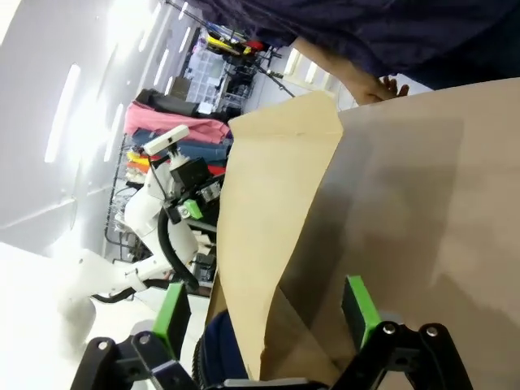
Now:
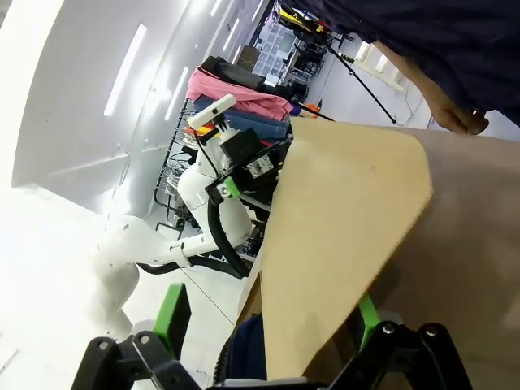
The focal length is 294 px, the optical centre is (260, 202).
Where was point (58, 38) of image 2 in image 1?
out of view
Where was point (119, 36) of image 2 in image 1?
[53, 78]
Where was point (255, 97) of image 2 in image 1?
[192, 124]
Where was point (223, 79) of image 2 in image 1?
[157, 110]
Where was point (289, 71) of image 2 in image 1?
[222, 96]
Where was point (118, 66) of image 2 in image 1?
[55, 109]
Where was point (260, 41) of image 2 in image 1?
[190, 70]
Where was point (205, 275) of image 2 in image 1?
hidden
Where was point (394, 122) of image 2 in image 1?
hidden
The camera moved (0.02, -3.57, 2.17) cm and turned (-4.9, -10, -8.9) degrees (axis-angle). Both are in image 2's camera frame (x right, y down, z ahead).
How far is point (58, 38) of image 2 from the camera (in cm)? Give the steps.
Same point in image 1: out of view, so can't triangulate
Depth by eye: about 153.8 cm
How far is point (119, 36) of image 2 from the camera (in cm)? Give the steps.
Same point in image 1: (53, 78)
Lens distortion: too large to triangulate
Depth by eye: about 235.3 cm
